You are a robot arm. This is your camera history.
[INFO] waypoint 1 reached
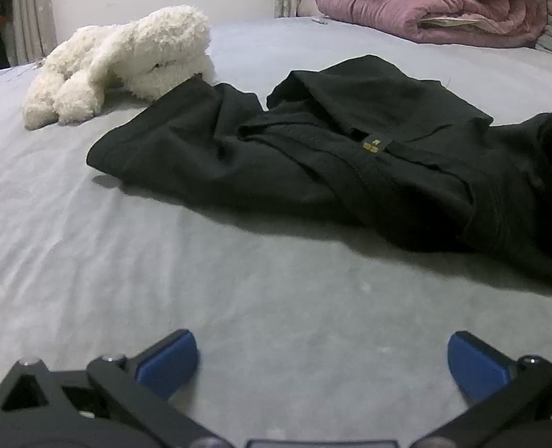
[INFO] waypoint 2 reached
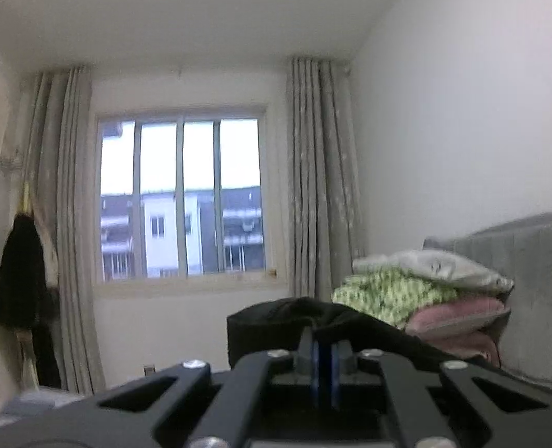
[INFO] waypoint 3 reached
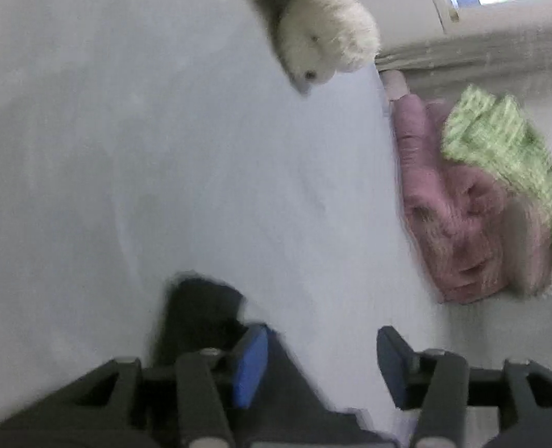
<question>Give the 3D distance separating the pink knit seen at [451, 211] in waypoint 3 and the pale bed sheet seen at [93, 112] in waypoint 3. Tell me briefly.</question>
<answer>I'd say 969 mm.</answer>
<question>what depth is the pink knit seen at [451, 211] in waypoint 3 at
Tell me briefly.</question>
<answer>It's about 960 mm away.</answer>
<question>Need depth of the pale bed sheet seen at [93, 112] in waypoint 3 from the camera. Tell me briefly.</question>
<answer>Depth: 162 mm.</answer>
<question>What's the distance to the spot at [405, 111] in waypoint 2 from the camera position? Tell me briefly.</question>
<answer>2093 mm from the camera.</answer>
